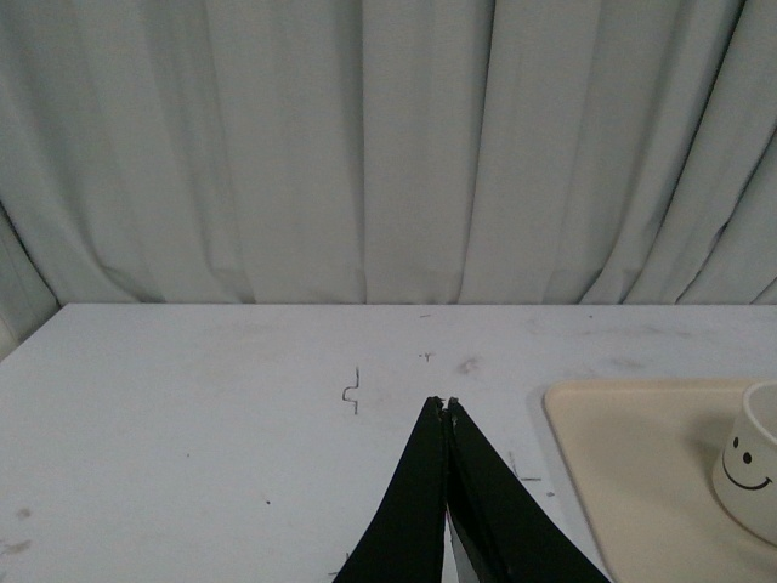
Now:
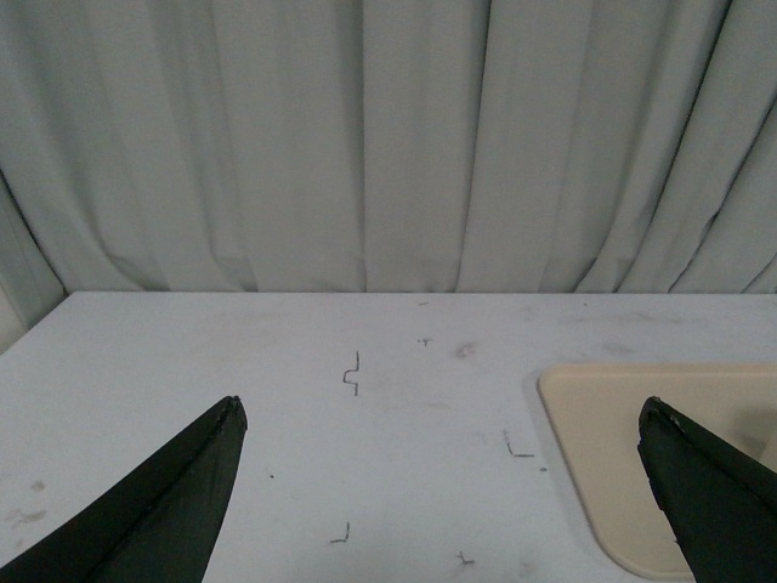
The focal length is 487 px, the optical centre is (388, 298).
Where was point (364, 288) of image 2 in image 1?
[365, 300]
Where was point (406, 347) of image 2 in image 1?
[407, 362]
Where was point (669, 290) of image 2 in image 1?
[677, 302]
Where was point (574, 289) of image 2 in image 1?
[579, 300]
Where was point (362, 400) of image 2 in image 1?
[362, 418]
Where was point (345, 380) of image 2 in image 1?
[344, 398]
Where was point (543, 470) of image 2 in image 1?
[550, 495]
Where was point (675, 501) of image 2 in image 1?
on the gripper
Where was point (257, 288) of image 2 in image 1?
[255, 300]
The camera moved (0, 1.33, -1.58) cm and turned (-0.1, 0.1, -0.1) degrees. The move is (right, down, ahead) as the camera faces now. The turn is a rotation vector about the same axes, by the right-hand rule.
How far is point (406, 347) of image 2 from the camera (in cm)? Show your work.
In image 1: (407, 362)
Lens distortion: small
Corrected for the turn = (407, 362) rotated by (0.1, -0.1, 0.1) degrees = (406, 361)
Parallax in y = 361 − 347 = 14 px
Pixels from centre = 361 − 298 = 63 px
Depth = (focal length × move down − pixels from centre × move ahead) ÷ parallax = (487 × 1.33 − 63 × (-1.58)) ÷ 14 = (647.71 − (-99.54)) ÷ 14 = 747.25 ÷ 14 = 53.4 cm
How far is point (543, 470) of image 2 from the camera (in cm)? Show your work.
In image 1: (550, 495)
Lens distortion: small
Corrected for the turn = (550, 495) rotated by (0.1, -0.1, 0.1) degrees = (549, 494)
Parallax in y = 494 − 470 = 24 px
Pixels from centre = 494 − 298 = 196 px
Depth = (focal length × move down − pixels from centre × move ahead) ÷ parallax = (487 × 1.33 − 196 × (-1.58)) ÷ 24 = (647.71 − (-309.68)) ÷ 24 = 957.39 ÷ 24 = 39.9 cm
